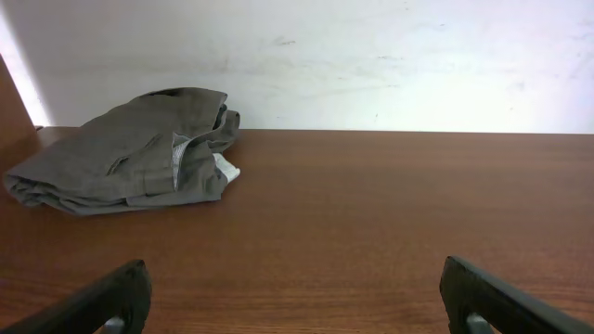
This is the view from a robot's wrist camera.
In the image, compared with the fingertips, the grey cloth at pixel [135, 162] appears higher.
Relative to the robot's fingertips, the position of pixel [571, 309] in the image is lower.
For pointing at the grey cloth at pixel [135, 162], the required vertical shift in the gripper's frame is down.
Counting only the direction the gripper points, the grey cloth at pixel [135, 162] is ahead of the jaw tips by 30 cm.
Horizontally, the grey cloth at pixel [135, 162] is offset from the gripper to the left.
